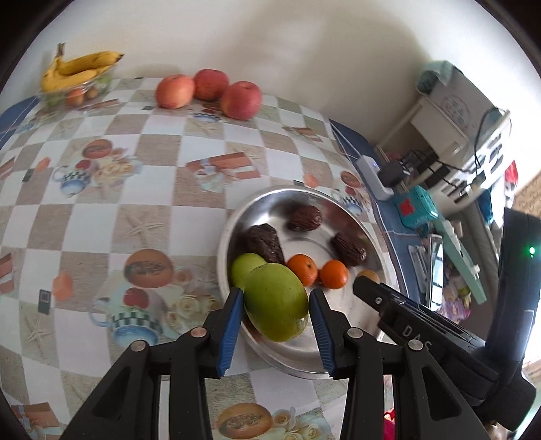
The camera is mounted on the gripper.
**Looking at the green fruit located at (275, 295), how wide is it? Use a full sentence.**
The breadth of the green fruit located at (275, 295) is about 3.5 cm.

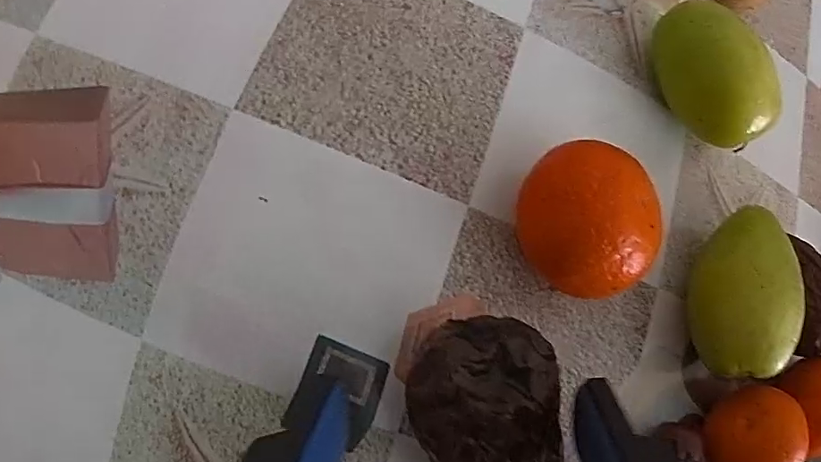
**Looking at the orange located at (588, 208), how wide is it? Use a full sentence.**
The breadth of the orange located at (588, 208) is about 3.5 cm.

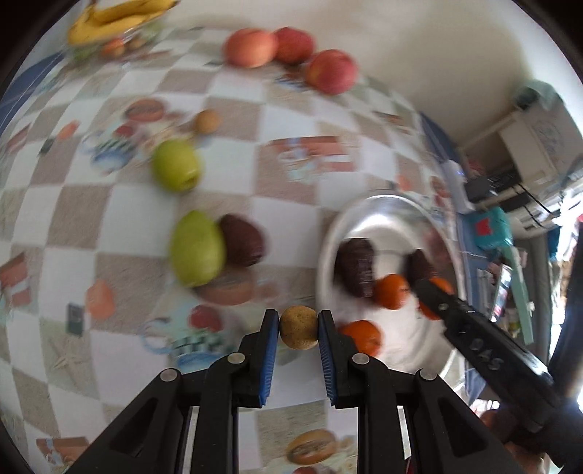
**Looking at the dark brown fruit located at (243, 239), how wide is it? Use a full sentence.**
The breadth of the dark brown fruit located at (243, 239) is about 2.6 cm.

